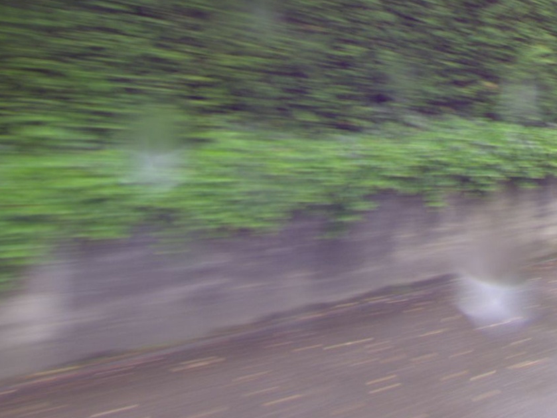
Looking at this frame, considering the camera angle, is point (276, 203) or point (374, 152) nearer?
point (276, 203)

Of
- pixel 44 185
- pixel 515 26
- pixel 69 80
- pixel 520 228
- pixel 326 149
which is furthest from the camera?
pixel 515 26

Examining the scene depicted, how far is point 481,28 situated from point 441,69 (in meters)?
0.63

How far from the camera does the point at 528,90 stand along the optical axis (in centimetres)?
762

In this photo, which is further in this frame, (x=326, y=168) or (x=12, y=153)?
(x=326, y=168)

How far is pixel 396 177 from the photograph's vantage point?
5.56 meters

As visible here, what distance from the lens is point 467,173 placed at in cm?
614

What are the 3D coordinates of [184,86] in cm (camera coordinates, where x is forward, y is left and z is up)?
(508, 71, 91)

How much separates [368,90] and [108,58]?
113 inches

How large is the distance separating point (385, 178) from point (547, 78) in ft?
11.4

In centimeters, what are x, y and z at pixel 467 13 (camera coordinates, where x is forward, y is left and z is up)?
(696, -208, 207)

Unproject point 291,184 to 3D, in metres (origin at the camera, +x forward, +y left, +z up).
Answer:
(4.93, -0.10, 0.18)

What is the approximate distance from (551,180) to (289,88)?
3326mm

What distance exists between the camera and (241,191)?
15.5ft

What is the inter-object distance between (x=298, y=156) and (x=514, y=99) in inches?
147

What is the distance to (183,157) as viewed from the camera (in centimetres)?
459

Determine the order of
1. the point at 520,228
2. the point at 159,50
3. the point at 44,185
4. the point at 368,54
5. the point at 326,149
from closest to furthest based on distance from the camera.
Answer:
the point at 44,185 < the point at 159,50 < the point at 326,149 < the point at 368,54 < the point at 520,228

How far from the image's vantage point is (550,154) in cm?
689

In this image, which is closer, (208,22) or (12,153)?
(12,153)

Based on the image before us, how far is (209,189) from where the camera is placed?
457 cm

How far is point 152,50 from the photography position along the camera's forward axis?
490 centimetres

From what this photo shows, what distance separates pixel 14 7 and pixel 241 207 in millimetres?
1925

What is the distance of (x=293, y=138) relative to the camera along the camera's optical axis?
568 cm
